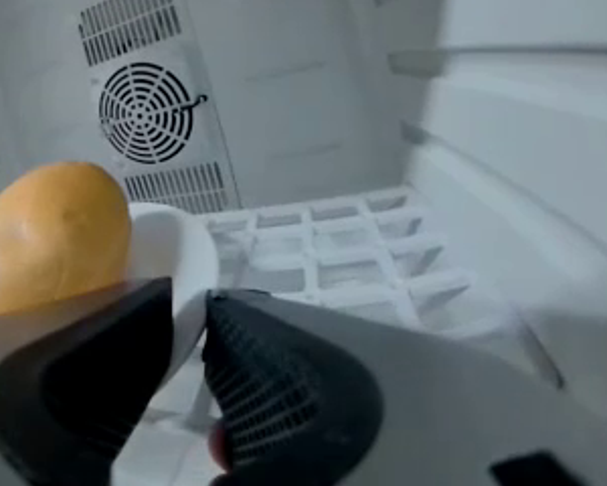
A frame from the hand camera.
Along the viewing direction, how far away is point (318, 278)? The camera is 154 mm from point (318, 278).
For this image, determine the depth of point (365, 223). Depth: 184 mm.
Depth of point (304, 88) from the viewer? Roughly 191 mm from the viewpoint.
